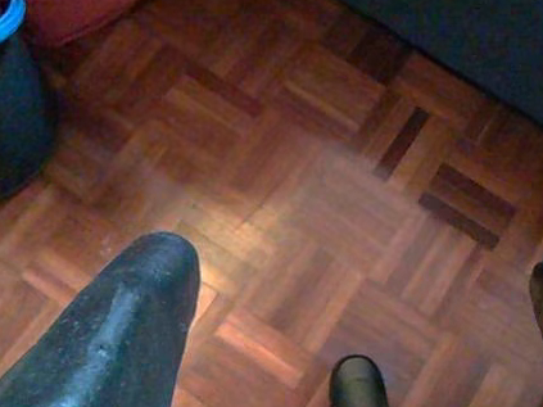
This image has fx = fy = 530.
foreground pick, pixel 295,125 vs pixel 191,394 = pixel 191,394
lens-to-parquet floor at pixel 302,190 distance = 71 cm
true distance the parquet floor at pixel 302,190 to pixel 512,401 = 39 cm
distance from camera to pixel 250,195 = 71 cm
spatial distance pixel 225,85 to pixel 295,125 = 12 cm
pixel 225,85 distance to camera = 76 cm
